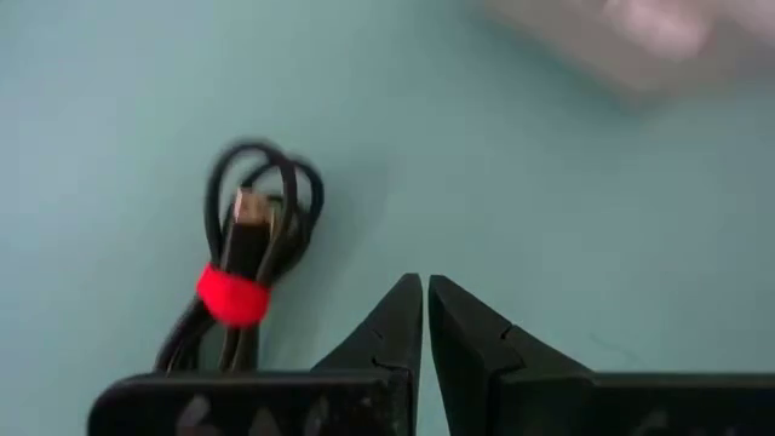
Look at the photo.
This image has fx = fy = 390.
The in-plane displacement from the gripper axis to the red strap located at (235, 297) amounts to 7.5 centimetres left and 3.0 centimetres down.
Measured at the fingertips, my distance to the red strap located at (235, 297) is 9.3 centimetres.
